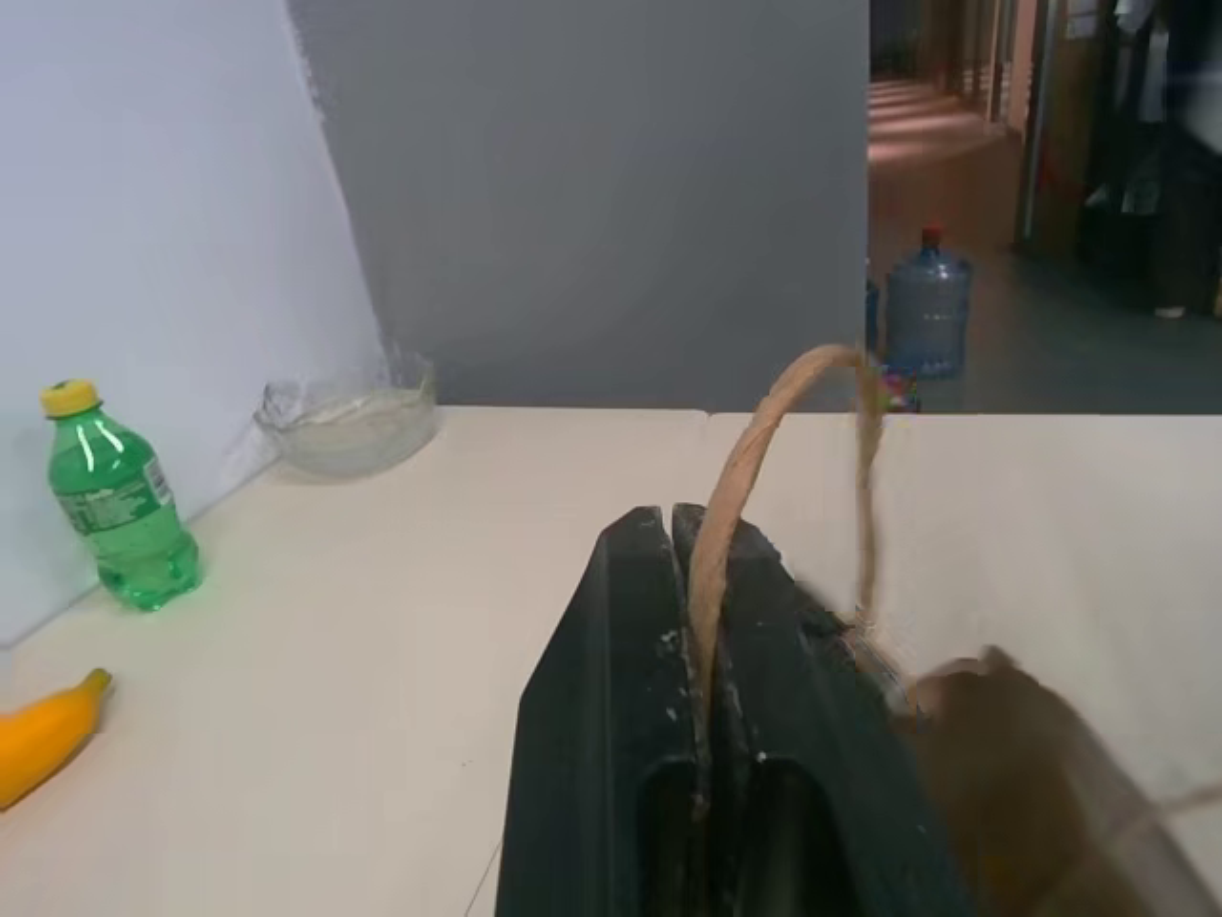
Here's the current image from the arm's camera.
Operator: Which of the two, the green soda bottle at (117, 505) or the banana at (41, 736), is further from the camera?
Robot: The green soda bottle
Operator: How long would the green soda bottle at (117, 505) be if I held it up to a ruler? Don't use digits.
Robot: One hundred sixty millimetres
